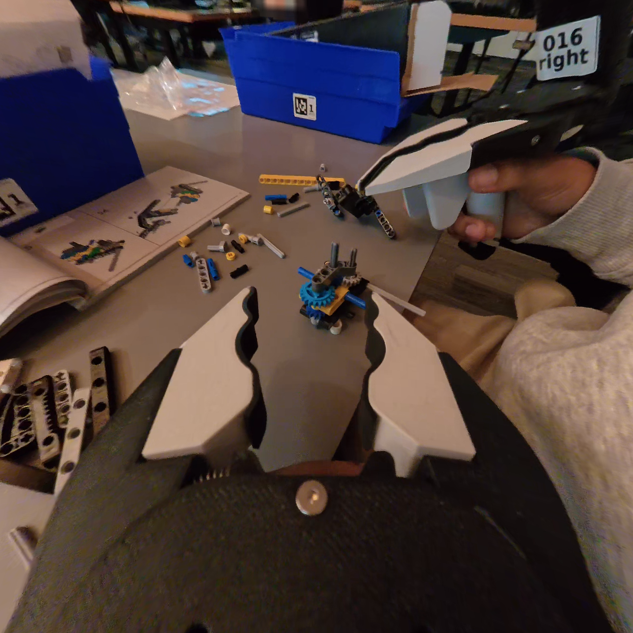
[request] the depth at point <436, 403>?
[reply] ~7.3 centimetres
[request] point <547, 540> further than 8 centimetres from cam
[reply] No
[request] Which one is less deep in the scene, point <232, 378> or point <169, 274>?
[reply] Point <232, 378>
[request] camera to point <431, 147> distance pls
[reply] ~16.9 centimetres
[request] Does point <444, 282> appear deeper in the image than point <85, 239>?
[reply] Yes
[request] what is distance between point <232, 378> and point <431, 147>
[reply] ~18.3 centimetres
